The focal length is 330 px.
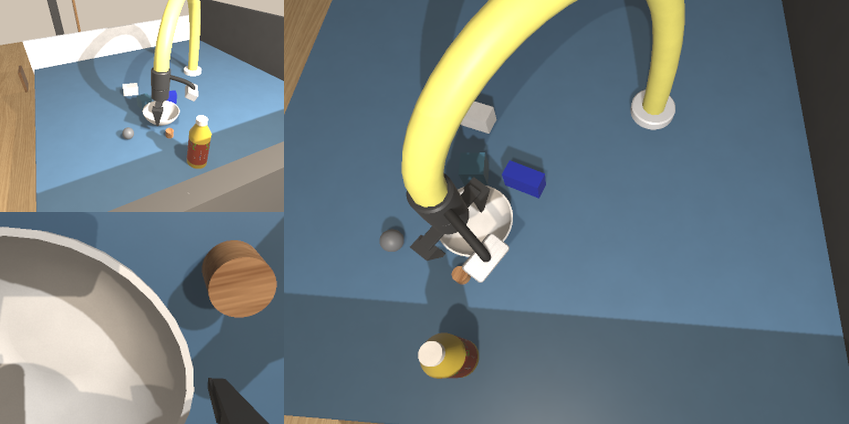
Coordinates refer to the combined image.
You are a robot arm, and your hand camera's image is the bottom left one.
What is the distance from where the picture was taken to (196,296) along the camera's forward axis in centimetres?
16.0

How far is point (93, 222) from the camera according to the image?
14.5cm

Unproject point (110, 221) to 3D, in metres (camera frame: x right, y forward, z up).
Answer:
(-0.014, 0.144, 0.044)

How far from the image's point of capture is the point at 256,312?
0.137 meters

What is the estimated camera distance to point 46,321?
6.61 inches

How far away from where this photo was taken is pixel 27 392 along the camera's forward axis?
7.36 inches

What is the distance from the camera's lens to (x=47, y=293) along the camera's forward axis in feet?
0.524

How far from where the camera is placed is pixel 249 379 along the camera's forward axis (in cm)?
18.4

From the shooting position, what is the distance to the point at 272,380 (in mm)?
184

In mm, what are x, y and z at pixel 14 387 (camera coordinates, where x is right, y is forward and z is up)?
(-71, 185, -38)

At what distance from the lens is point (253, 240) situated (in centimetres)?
14.5
